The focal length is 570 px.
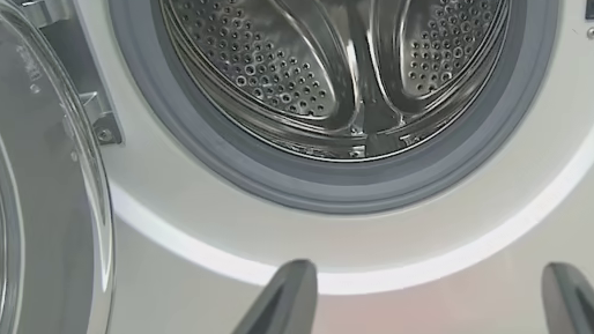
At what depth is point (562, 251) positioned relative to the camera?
18.91 inches

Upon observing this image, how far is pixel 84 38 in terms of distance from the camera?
16.96 inches

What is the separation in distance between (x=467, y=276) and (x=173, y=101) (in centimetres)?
28.4

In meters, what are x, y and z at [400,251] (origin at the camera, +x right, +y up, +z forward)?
(0.092, -0.077, 0.510)

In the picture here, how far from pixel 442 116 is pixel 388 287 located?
0.160m

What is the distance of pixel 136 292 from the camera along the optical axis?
0.522 meters

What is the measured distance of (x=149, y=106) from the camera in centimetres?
46.2

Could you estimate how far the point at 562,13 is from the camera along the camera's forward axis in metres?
0.405

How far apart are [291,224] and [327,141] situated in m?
0.078

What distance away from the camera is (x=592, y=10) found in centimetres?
39.9

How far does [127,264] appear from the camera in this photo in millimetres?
507

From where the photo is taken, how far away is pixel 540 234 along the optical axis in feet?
1.552

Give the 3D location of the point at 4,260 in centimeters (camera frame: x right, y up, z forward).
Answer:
(-14.4, -4.8, 32.9)

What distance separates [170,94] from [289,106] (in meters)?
0.091

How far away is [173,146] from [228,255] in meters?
0.107

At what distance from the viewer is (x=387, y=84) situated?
47.1 cm

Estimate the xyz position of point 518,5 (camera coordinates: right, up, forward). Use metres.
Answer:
(0.165, 0.123, 0.413)

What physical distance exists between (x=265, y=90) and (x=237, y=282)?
0.163 metres
